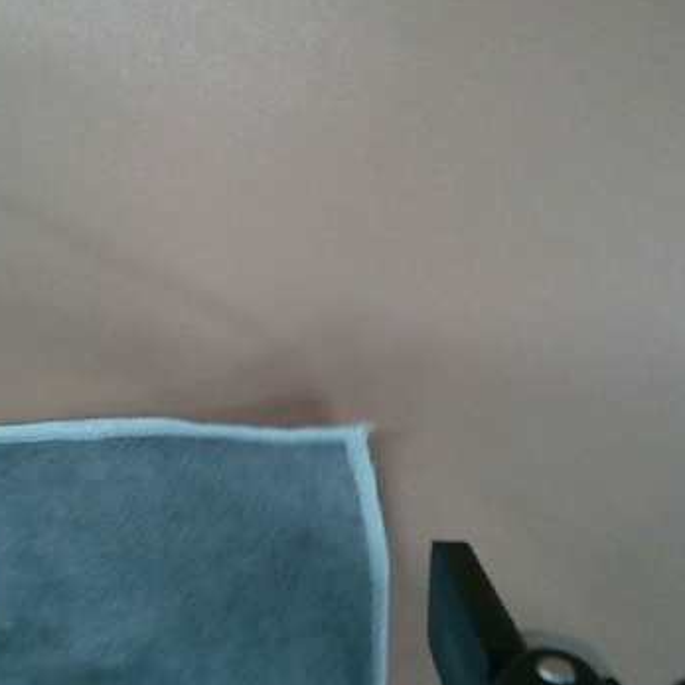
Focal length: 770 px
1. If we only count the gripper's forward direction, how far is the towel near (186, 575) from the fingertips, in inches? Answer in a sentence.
Ignoring sideways offset, the towel is ahead of the fingertips along the tool axis by 3.5 inches.
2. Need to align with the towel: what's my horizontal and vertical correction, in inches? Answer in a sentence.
Getting the TCP in line with the towel takes 0.6 inches left and 2.0 inches down.
